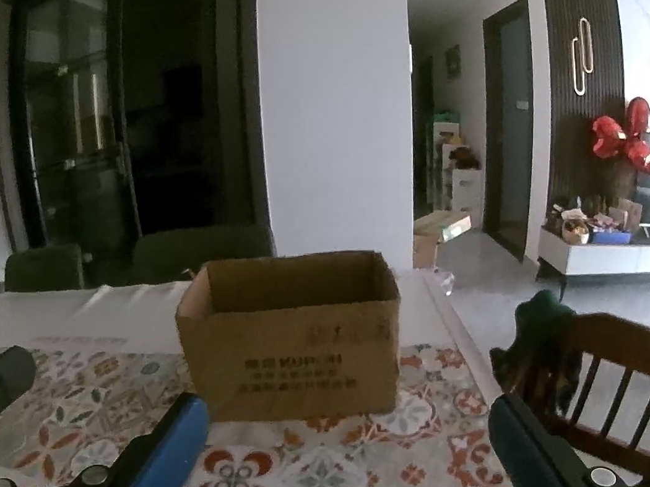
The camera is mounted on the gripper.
Exceeds 38 centimeters in width: the box? (Y/N) N
Between the box and the wooden chair, what's closest to the camera? box
